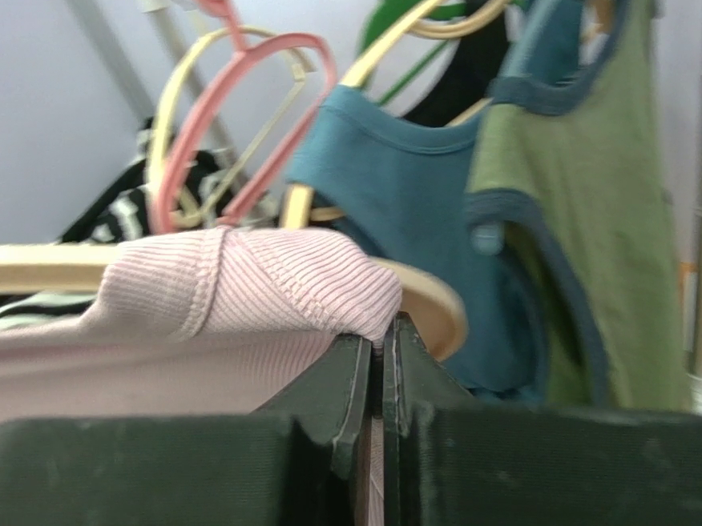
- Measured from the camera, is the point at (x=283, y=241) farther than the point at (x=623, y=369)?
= no
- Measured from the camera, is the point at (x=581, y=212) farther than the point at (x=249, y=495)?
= yes
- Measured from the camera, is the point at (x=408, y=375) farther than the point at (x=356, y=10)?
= no
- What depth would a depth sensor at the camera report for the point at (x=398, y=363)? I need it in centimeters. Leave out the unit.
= 10.2
